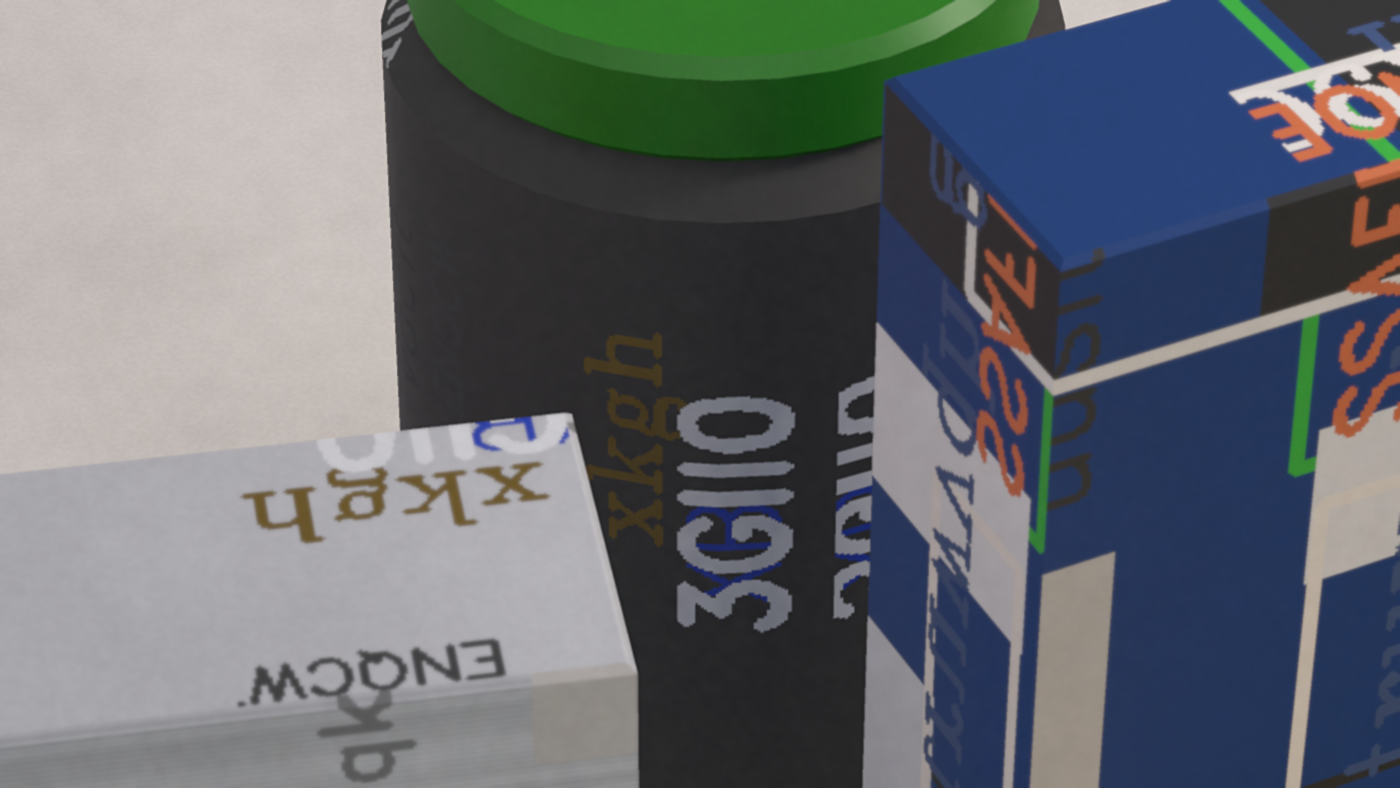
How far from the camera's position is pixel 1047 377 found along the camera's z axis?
46.5 centimetres

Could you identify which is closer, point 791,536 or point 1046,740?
point 1046,740

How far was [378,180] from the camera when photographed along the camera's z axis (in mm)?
779

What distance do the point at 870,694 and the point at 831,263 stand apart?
64 mm

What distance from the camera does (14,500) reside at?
0.43 m

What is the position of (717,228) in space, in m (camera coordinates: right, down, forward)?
(0.002, -0.020, 0.566)

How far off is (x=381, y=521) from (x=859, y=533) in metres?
0.18

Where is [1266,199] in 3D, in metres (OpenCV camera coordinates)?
(0.055, -0.019, 0.464)

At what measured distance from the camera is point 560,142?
0.57m

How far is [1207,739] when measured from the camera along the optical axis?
0.51 metres

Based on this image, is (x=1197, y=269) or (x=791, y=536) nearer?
(x=1197, y=269)

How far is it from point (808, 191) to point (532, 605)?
0.513 feet

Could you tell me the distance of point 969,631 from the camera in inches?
19.67

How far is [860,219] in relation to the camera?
0.57m

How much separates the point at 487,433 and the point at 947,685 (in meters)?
0.09

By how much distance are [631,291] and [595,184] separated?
0.01 metres

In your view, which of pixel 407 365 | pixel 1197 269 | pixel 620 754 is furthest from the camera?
pixel 407 365

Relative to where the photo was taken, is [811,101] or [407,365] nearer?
[811,101]

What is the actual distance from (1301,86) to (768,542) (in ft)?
0.45

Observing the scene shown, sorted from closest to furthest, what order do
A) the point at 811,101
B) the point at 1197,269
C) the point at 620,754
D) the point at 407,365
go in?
the point at 620,754 → the point at 1197,269 → the point at 811,101 → the point at 407,365

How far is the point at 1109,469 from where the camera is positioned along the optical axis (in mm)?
474

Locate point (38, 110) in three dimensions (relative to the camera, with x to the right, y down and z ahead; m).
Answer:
(-0.110, -0.047, 0.795)

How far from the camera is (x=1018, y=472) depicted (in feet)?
1.56
